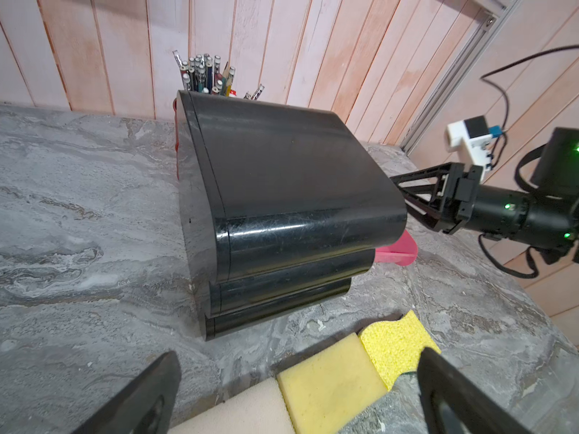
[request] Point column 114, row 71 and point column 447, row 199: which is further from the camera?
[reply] That's point column 114, row 71.
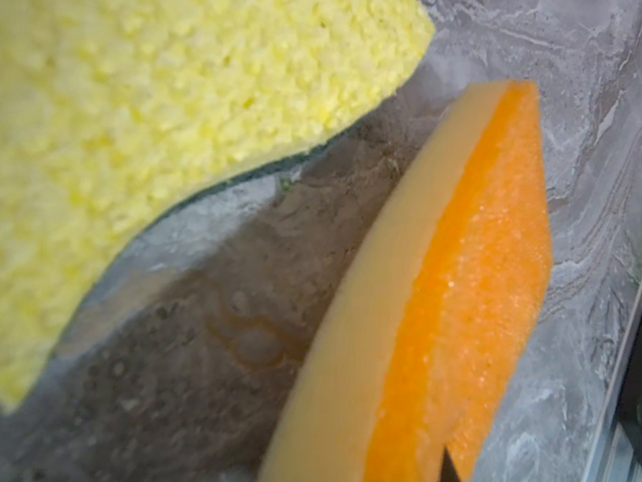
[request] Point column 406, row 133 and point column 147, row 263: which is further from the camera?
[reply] That's point column 406, row 133.
